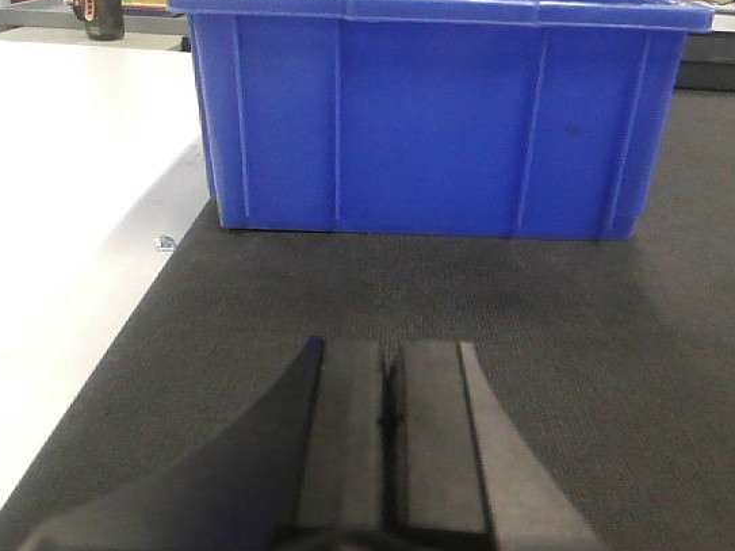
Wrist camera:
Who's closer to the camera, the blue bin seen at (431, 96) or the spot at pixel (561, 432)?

the spot at pixel (561, 432)

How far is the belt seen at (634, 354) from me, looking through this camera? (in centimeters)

37.6 centimeters

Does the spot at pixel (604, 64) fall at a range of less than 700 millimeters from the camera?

yes

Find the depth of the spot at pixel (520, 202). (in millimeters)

487 millimeters

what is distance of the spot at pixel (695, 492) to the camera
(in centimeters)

28.6 centimeters

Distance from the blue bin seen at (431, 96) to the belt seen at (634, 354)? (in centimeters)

20.9 centimeters

